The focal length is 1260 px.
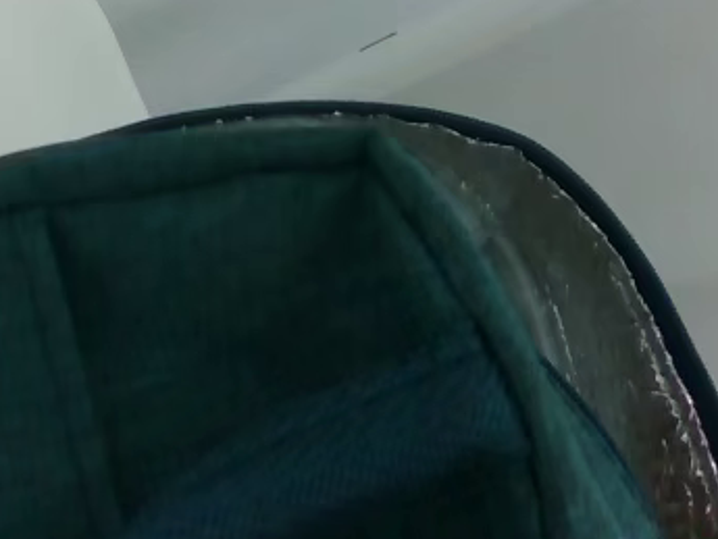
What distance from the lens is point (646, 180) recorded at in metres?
1.444

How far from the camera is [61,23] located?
71.8cm

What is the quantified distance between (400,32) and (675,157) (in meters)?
0.396

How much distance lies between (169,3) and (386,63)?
455 millimetres

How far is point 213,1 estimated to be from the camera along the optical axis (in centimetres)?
91.2

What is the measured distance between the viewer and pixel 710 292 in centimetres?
147.5

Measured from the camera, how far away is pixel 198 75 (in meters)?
1.078

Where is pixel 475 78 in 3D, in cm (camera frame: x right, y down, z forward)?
(13.1, -21.6, 143.3)

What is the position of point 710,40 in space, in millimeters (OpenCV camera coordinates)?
(377, -248, 1402)

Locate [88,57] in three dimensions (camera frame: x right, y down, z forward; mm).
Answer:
(-162, -128, 748)

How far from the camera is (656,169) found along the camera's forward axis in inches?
56.73

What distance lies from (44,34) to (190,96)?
44.3cm

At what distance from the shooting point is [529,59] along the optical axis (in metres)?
1.424

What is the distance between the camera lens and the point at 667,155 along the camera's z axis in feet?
4.712

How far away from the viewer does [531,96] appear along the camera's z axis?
143.2 centimetres
